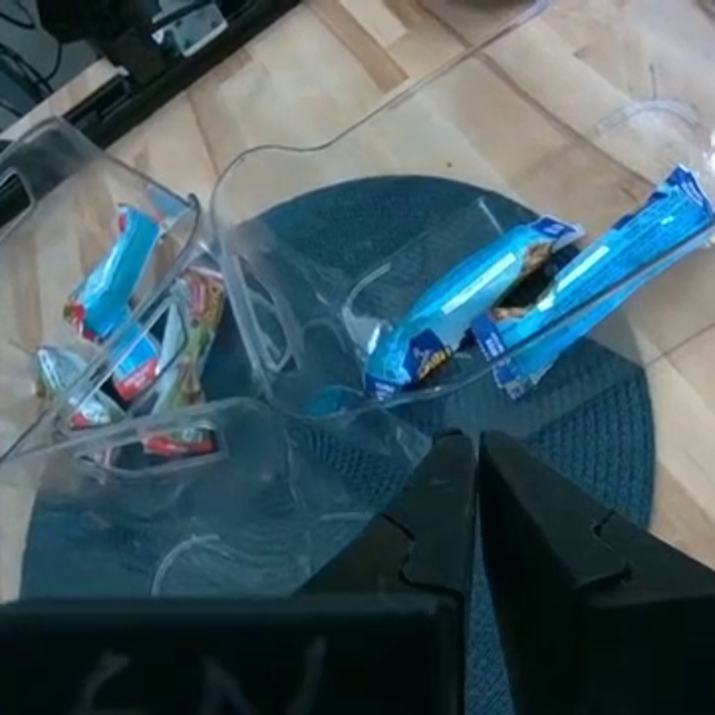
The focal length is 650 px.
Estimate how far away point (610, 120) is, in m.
0.378
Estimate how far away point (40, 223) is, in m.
0.597
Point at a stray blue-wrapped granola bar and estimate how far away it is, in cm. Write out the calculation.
Position in the image: (652, 237)
Edges: (493, 360), (708, 200)
Apparent span = sqrt((708 - 493)^2 + (360 - 200)^2) = 268 px
Actual span ≈ 12.8 cm
Distance from the camera = focal length * actual span / apparent span = 650 * 12.8 / 268 = 31.0 cm
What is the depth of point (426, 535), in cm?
6.9
